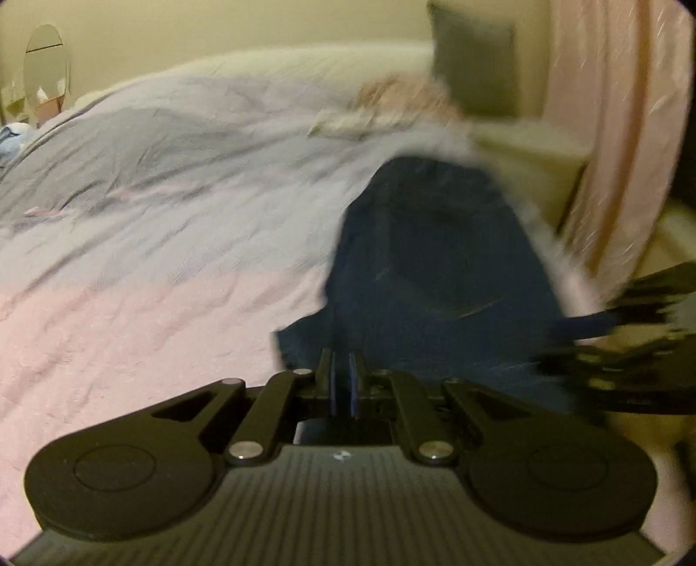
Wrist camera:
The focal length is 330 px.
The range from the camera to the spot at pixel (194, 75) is 59.7 centimetres.
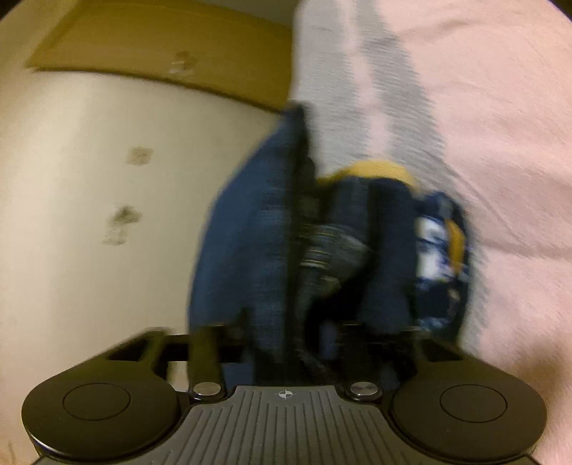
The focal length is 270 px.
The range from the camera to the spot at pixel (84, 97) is 76.1 centimetres.
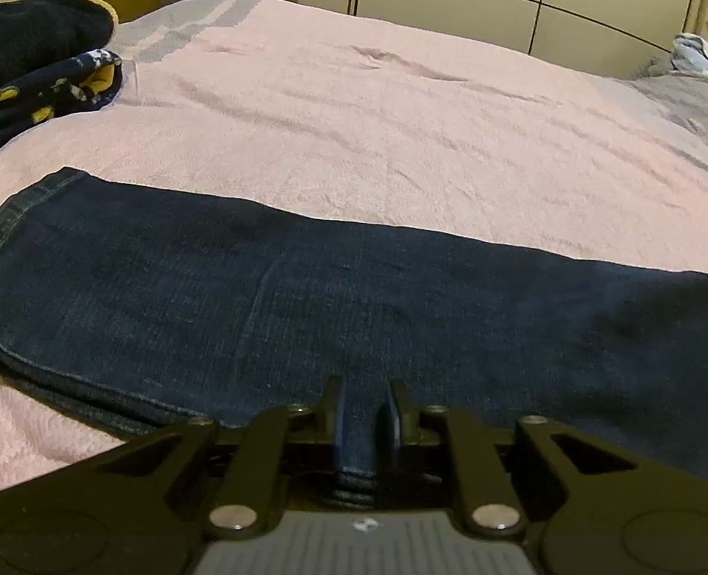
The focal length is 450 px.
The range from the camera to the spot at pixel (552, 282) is 20.9 centimetres.
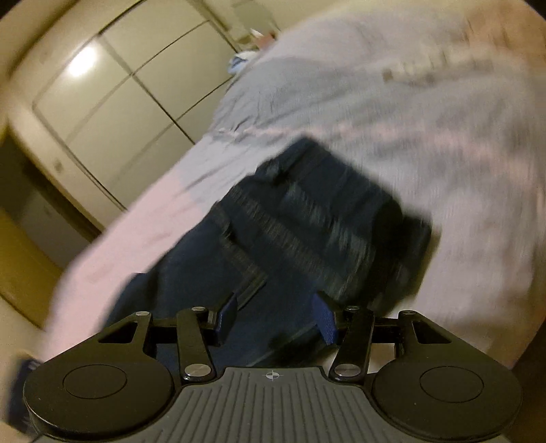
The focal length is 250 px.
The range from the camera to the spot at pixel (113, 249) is 78.0 centimetres.
